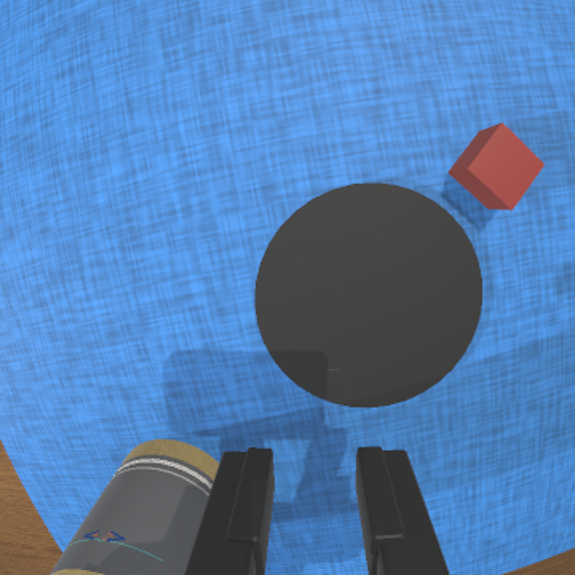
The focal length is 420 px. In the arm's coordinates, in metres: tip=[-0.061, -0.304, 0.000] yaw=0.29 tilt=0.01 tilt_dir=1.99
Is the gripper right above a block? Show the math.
Block: at (497, 168)
Where the gripper would land: (314, 376)
Error right in the picture ≈ 0.071 m
Error up in the picture ≈ 0.092 m
Picture right, in the arm's axes = (cos(yaw), sin(yaw)) = (cos(0.29), sin(0.29)) = (0.958, 0.286)
Picture up, in the arm's axes = (-sin(yaw), cos(yaw)) = (-0.286, 0.958)
Move = error right · picture right + error up · picture up = 0.071 · (0.958, 0.286) + 0.092 · (-0.286, 0.958) = (0.042, 0.108) m
Goal = tip + move = (-0.061, -0.304) + (0.042, 0.108) = (-0.019, -0.196) m
Length of the move = √(0.042² + 0.108²) = 0.116 m
Lined up (within 0.02 m)? 0.116 ≥ 0.02, so no
